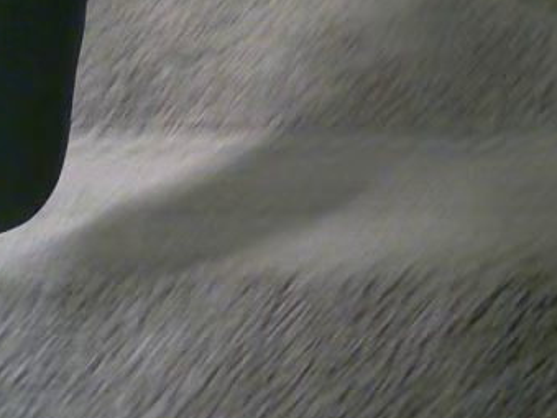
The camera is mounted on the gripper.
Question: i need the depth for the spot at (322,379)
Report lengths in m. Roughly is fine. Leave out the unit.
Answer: 0.11

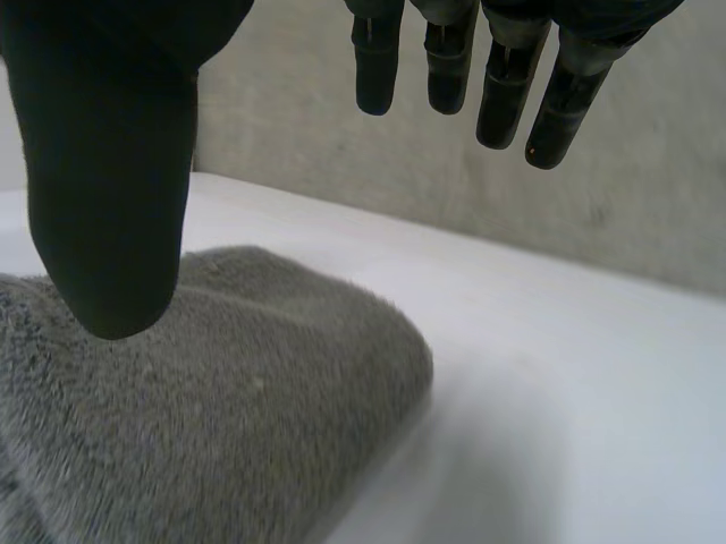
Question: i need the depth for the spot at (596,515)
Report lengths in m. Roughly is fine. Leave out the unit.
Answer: 0.26

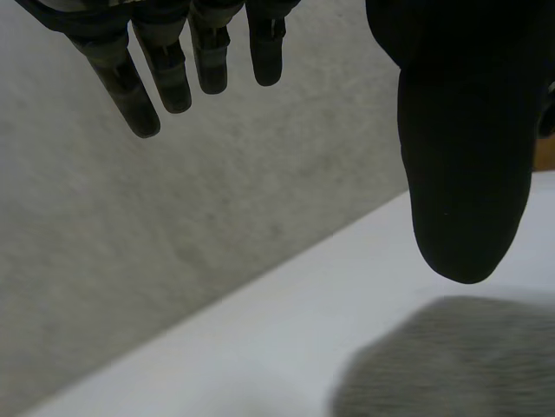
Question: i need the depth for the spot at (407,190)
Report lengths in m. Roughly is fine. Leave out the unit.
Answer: 0.90

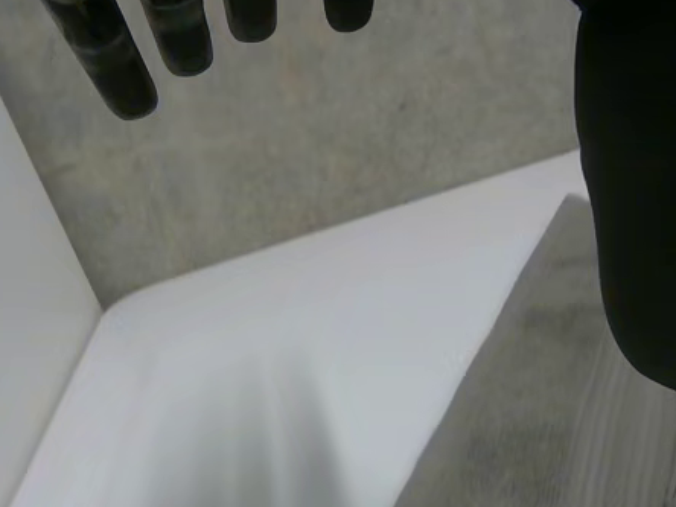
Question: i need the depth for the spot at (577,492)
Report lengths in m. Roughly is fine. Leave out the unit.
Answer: 0.23

